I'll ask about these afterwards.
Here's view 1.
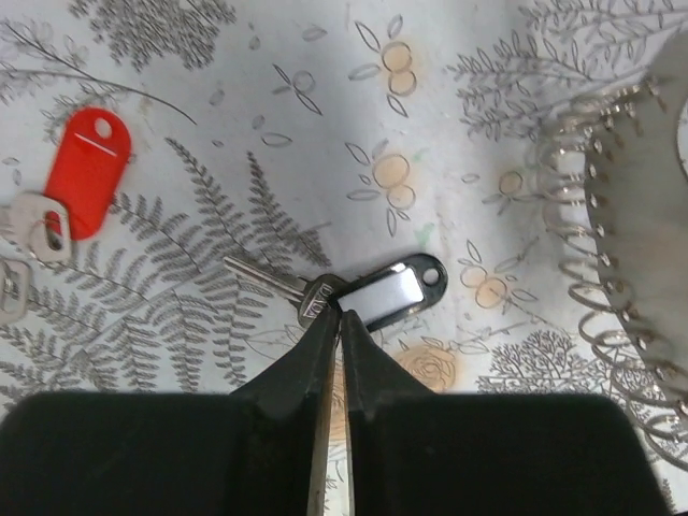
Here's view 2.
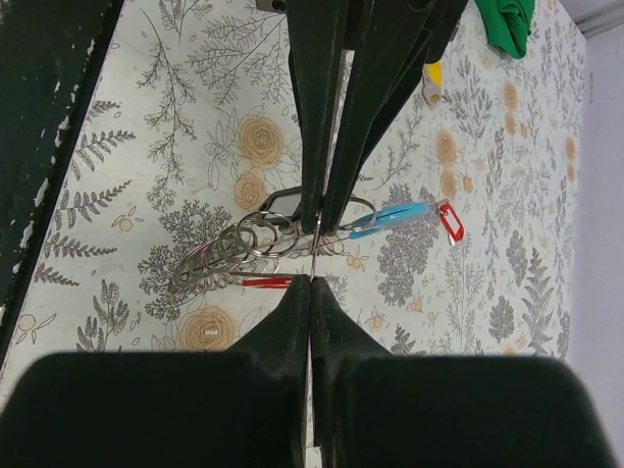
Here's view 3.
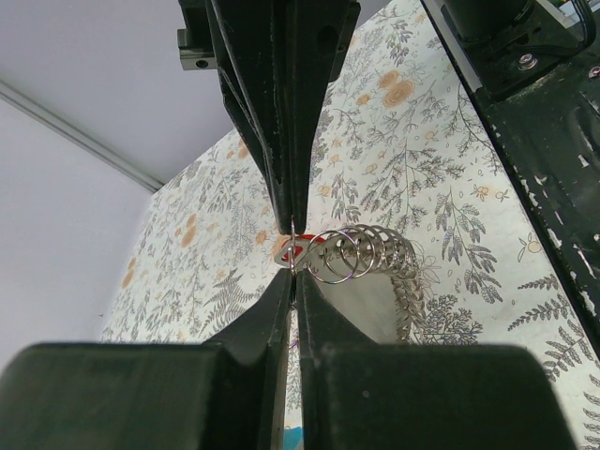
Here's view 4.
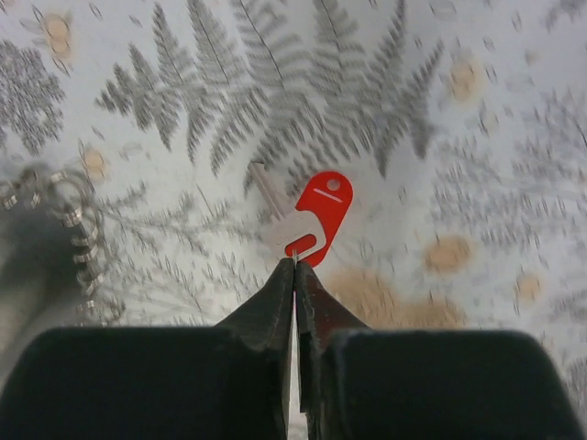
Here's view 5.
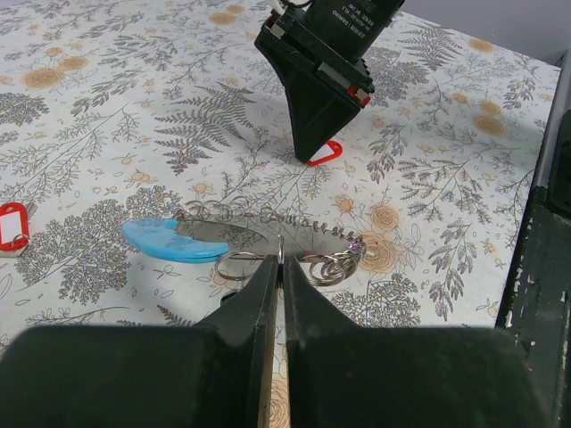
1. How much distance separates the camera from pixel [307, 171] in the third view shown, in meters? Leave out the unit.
0.148
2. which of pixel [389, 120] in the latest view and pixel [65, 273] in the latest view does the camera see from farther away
pixel [389, 120] in the latest view
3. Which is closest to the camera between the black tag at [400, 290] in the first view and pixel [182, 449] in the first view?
pixel [182, 449] in the first view
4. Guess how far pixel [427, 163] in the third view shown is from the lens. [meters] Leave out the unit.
0.340
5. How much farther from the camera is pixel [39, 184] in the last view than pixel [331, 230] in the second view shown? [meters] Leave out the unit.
0.165
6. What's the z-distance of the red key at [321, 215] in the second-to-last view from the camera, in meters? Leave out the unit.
0.174
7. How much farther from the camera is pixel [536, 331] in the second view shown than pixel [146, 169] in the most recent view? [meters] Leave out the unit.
0.229
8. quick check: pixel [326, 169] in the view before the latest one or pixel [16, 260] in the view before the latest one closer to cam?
pixel [326, 169] in the view before the latest one
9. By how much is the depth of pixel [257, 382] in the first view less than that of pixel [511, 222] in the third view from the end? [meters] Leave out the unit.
0.174
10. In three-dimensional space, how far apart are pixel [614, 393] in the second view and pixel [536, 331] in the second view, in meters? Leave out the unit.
0.164
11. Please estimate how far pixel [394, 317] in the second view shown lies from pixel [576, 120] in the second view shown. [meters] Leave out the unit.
0.555
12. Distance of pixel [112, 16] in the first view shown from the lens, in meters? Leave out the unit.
0.131
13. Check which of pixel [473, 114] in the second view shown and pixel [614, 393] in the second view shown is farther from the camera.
pixel [614, 393] in the second view shown
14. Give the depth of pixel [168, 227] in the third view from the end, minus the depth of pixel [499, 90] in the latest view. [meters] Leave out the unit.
0.240
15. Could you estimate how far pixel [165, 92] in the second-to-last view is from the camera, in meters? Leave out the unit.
0.165
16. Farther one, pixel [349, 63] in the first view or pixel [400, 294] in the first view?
pixel [400, 294] in the first view
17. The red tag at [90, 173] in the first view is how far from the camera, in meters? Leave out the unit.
0.143
